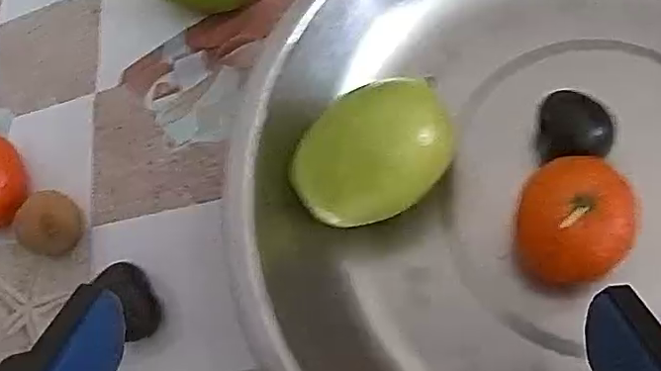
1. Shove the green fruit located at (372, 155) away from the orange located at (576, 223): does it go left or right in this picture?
left
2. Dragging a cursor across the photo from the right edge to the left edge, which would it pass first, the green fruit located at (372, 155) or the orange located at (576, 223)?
the orange
